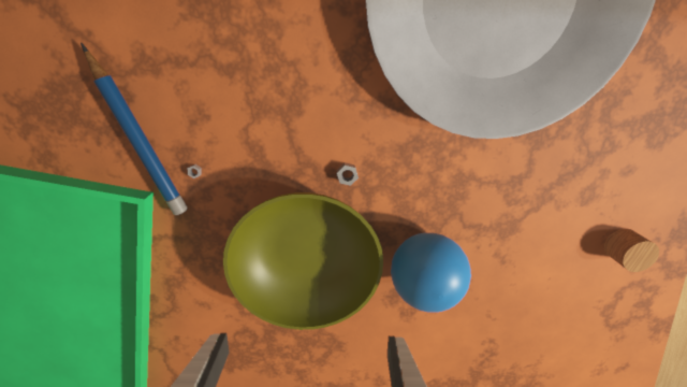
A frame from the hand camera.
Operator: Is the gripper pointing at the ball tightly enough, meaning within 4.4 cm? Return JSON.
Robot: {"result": false}
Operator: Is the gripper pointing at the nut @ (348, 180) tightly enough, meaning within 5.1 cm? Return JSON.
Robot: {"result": true}
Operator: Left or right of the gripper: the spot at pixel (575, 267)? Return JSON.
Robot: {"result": "right"}
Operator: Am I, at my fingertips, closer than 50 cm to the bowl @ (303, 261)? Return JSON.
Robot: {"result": true}
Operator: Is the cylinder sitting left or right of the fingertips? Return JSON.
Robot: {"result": "right"}
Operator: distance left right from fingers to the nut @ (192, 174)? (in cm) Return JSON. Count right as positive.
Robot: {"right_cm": -11.5}
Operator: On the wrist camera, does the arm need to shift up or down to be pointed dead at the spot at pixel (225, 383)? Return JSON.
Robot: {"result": "down"}
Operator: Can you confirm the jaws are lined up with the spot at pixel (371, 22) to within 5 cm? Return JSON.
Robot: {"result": false}
